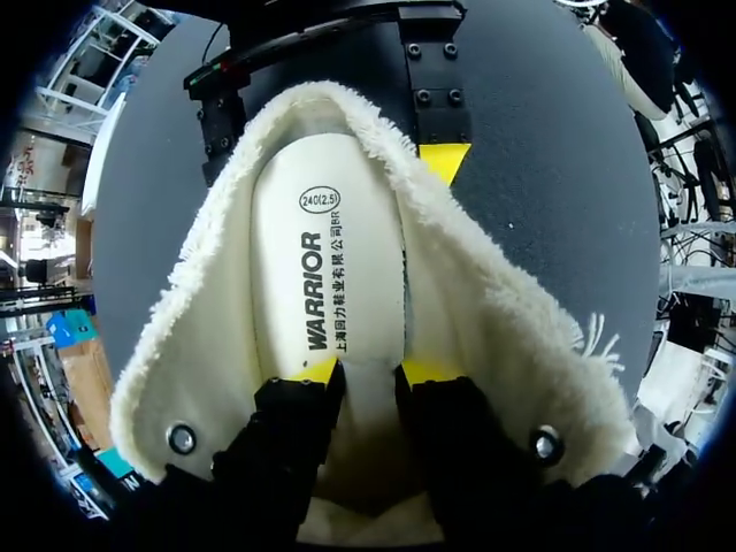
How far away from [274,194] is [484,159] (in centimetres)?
10.3

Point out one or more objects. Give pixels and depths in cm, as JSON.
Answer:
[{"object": "insole", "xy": [346, 265], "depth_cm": 9.8}]

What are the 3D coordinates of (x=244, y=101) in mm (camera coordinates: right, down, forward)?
(-91, -123, 127)

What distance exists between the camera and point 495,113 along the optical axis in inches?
4.04

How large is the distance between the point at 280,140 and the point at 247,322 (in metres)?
0.08

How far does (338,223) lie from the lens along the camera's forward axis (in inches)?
3.79

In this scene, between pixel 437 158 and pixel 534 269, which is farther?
pixel 534 269

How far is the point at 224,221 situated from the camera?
0.242 ft

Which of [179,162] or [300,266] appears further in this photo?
[179,162]

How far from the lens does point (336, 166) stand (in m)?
0.09

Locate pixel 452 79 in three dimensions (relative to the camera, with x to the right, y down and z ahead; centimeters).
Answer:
(3.2, -7.5, 6.9)

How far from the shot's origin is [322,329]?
0.10m

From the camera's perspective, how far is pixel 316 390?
0.260 feet

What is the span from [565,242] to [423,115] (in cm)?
9.9

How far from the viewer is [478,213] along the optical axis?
0.11m

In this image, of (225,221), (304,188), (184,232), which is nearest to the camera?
(225,221)

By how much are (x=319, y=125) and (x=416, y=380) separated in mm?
112

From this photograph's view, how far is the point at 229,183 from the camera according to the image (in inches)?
2.94
